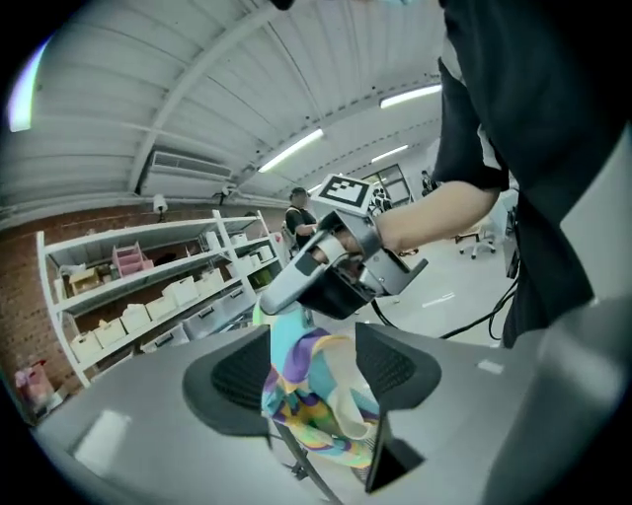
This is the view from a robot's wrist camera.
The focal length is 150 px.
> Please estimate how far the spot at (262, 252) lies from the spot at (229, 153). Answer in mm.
Approximately 1631 millimetres.
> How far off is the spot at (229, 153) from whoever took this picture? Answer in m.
Approximately 1.715 metres.
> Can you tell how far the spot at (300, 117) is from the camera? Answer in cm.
Approximately 182.0 centimetres.
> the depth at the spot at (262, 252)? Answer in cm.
Approximately 249.9 centimetres.
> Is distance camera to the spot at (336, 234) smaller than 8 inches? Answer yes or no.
Yes.
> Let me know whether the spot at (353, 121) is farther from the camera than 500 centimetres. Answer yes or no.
No.
